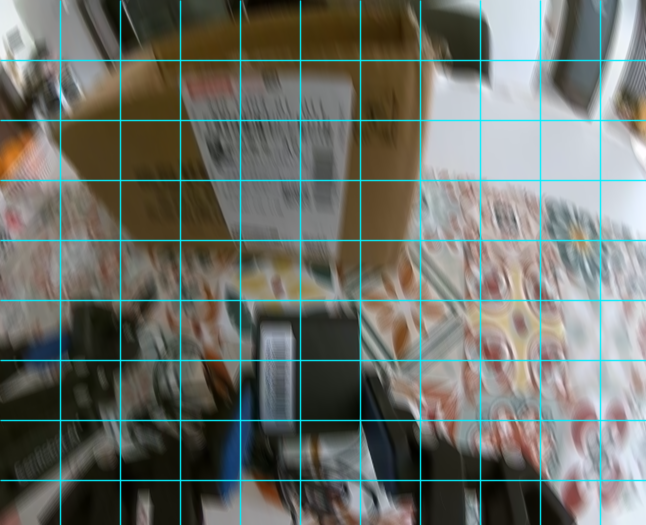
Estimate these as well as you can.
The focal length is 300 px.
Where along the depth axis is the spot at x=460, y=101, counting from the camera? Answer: 14.0 in.
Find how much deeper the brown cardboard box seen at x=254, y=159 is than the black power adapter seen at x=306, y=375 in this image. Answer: 1.5 in.
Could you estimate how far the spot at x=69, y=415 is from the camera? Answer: 2.6 in.
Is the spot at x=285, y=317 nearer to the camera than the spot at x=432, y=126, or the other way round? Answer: The spot at x=285, y=317.
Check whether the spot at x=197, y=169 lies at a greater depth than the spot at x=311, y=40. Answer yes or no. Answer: No.
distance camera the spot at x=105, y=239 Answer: 10.8 in.
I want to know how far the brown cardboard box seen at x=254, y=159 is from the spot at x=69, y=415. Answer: 5.5 in.
